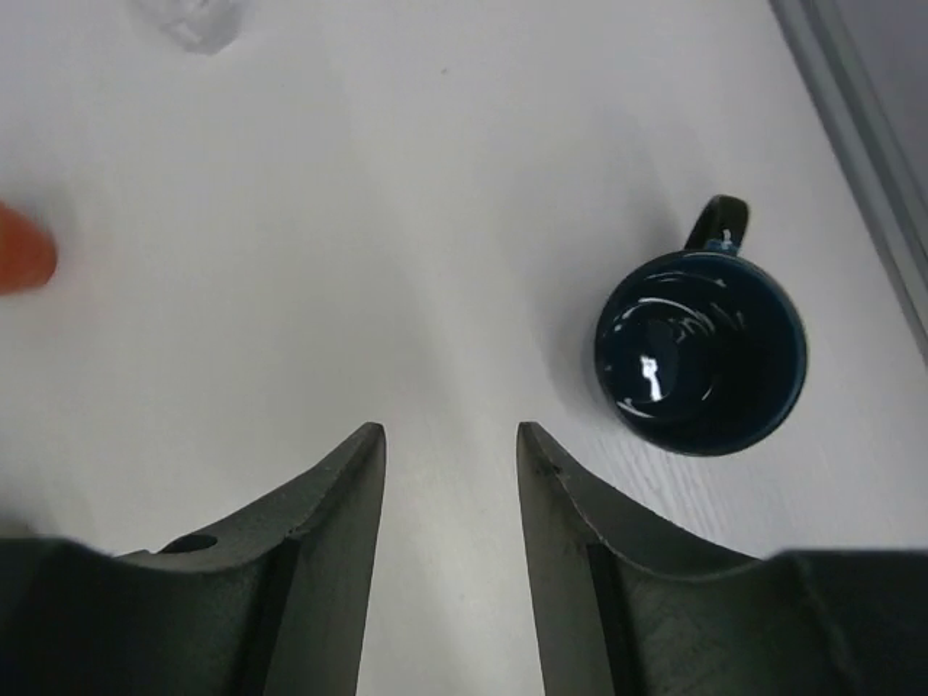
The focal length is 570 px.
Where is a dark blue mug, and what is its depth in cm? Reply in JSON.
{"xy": [701, 348], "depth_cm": 30.7}
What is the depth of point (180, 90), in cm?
36.6
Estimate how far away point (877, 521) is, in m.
0.310
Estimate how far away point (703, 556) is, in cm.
6.6
